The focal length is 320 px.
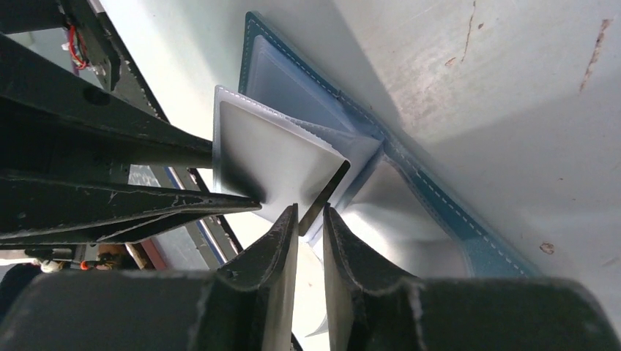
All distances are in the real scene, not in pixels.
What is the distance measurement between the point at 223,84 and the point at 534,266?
0.580 ft

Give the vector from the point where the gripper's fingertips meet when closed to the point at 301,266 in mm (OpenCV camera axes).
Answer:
(-7, 48, 75)

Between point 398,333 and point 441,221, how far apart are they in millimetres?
92

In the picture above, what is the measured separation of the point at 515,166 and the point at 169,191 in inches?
5.15

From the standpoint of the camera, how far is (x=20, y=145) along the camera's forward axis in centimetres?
11.9

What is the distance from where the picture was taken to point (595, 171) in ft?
0.27

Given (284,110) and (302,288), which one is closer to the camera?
(284,110)

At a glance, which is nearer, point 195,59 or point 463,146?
point 463,146

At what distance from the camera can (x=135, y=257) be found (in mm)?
619

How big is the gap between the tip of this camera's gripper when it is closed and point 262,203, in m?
0.03

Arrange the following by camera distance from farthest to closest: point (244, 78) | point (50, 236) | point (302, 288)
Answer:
point (302, 288) → point (244, 78) → point (50, 236)

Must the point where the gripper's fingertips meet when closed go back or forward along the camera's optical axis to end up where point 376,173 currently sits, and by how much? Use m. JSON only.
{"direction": "back", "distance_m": 0.021}

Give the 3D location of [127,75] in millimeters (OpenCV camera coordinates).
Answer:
(-183, -98, 307)

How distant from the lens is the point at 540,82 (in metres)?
0.08

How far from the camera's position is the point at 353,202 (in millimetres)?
147

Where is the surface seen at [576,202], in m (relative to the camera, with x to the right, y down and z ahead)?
(0.073, 0.008, 0.087)

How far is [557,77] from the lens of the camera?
7.8cm

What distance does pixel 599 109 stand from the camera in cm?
7.5

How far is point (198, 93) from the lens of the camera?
8.69 inches

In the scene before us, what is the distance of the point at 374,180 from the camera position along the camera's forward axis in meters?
0.13

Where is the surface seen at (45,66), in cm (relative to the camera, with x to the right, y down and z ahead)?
(-9.5, -3.9, 11.1)

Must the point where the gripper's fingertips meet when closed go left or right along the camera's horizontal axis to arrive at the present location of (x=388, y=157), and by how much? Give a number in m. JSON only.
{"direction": "right", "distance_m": 0.031}

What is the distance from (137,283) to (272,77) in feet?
0.40

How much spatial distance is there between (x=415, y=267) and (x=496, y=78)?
3.48 inches

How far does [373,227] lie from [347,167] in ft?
0.14

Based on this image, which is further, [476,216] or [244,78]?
[244,78]

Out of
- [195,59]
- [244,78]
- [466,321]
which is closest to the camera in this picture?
[466,321]
